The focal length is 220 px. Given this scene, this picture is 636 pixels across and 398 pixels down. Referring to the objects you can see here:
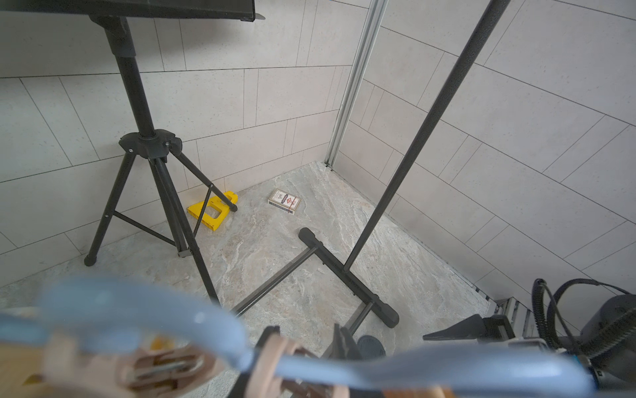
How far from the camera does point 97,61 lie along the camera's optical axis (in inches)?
13.35

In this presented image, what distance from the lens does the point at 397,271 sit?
0.631m

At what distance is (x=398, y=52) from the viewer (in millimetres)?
656

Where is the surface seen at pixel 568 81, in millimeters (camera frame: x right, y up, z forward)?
(533, 245, 456)

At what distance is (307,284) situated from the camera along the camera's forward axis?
1.779ft

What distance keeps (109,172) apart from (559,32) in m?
0.936

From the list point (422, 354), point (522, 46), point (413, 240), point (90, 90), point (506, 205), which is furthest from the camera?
point (413, 240)

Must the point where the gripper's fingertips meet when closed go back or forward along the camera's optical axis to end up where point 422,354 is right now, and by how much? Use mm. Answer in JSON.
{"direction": "back", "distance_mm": 33}

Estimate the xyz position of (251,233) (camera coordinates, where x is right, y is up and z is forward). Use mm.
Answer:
(-158, -64, 604)

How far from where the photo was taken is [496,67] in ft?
1.712

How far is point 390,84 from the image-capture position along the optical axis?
0.701 meters

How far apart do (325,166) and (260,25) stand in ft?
1.661

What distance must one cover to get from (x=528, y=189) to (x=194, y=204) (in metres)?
0.869

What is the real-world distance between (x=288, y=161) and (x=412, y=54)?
0.480 m

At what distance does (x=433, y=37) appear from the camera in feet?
1.930

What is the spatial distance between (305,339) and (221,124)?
19.56 inches

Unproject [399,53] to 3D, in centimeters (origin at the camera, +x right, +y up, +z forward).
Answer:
(26.6, 42.9, 65.4)

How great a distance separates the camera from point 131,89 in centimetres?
27.6

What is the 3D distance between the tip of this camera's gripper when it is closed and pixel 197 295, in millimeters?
446

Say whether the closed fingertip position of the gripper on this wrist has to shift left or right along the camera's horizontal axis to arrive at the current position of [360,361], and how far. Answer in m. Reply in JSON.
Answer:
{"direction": "right", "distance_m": 0.017}

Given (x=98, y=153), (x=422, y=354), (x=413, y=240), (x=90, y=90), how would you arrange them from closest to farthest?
(x=422, y=354), (x=90, y=90), (x=98, y=153), (x=413, y=240)

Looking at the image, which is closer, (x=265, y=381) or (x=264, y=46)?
(x=265, y=381)

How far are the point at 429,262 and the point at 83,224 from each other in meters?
0.882

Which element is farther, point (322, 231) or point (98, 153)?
point (322, 231)

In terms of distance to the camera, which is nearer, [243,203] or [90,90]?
[90,90]

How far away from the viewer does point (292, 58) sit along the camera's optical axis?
1.866 ft

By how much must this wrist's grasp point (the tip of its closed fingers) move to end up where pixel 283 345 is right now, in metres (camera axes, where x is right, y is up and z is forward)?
(-0.010, 0.003, -0.013)
